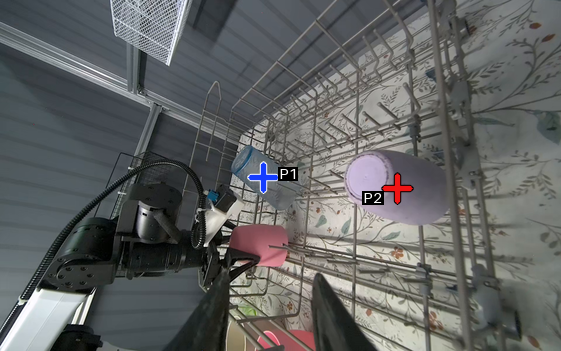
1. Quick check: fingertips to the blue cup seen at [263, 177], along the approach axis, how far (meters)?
About 0.286 m.
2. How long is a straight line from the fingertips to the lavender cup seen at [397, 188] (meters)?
About 0.141 m.
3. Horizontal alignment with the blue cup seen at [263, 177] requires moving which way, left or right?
Left.
